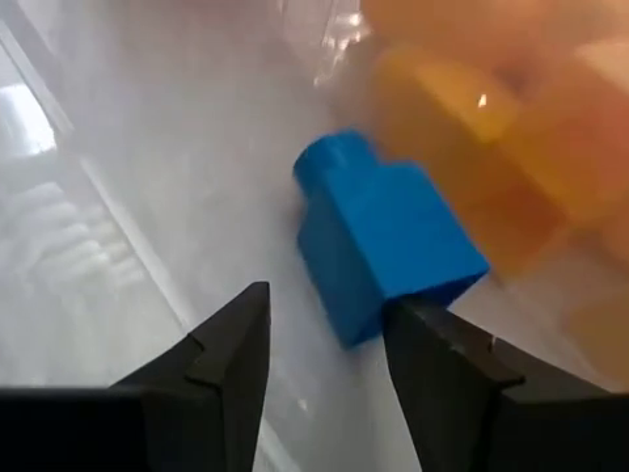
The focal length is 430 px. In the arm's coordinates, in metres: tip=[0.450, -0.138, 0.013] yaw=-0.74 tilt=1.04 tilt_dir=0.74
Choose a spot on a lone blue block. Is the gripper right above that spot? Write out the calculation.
Lone blue block: at (387, 236)
Where the gripper would land: (315, 331)
Offset right in the picture ~ 0.011 m
Offset up in the picture ~ 0.010 m
Picture right, in the arm's axes = (cos(yaw), sin(yaw)) = (cos(-0.74), sin(-0.74)) = (0.738, -0.674)
Picture up, in the arm's axes = (-sin(yaw), cos(yaw)) = (0.674, 0.738)
Move = offset right * picture right + offset up * picture up = 0.011 * (0.738, -0.674) + 0.010 * (0.674, 0.738) = (0.015, 0.000) m
New position = tip + move = (0.450, -0.138) + (0.015, 0.000) = (0.465, -0.138) m
Distance to move = sqrt(0.015**2 + 0.000**2) = 0.015 m
Lined up (within 0.02 m)? 0.015 < 0.02, so yes
